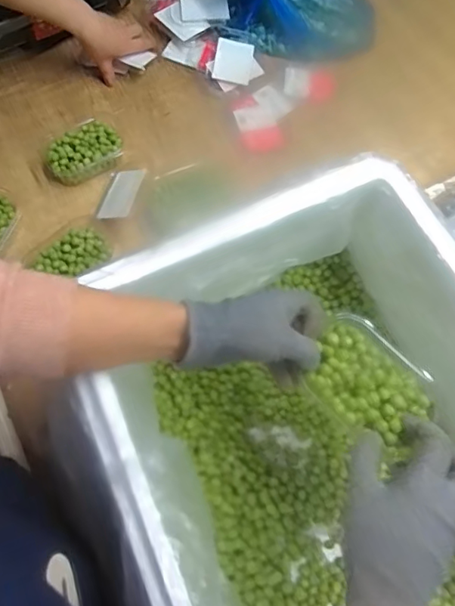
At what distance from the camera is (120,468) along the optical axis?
0.404m

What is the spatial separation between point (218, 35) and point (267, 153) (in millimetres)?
228

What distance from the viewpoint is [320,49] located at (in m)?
0.840

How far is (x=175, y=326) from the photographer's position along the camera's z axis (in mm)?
401

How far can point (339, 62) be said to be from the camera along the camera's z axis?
2.779ft

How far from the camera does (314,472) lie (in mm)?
624

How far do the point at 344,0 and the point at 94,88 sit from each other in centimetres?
44.5

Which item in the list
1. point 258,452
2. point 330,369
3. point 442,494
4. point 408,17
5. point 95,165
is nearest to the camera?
point 442,494

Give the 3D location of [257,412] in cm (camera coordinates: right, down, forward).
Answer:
(2.9, 11.4, 63.6)

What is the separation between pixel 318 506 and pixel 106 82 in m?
0.646

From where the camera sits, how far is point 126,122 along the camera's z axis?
767 mm

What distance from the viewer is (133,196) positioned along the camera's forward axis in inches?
27.23

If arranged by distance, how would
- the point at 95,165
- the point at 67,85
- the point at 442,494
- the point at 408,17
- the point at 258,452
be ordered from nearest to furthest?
the point at 442,494 → the point at 258,452 → the point at 95,165 → the point at 67,85 → the point at 408,17

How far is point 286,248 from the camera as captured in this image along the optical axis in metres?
0.524

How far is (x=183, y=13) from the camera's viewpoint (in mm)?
795

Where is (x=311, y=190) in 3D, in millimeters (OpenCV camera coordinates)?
(77, -111, 496)

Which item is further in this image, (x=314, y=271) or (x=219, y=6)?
(x=219, y=6)

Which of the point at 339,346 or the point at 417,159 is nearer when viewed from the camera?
the point at 339,346

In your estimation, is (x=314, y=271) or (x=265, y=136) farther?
(x=265, y=136)

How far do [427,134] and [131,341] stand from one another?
0.645m

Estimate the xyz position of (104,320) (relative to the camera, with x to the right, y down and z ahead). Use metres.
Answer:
(-0.093, 0.010, 0.389)

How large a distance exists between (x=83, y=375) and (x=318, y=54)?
696mm

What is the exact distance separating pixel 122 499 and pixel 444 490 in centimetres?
22.5
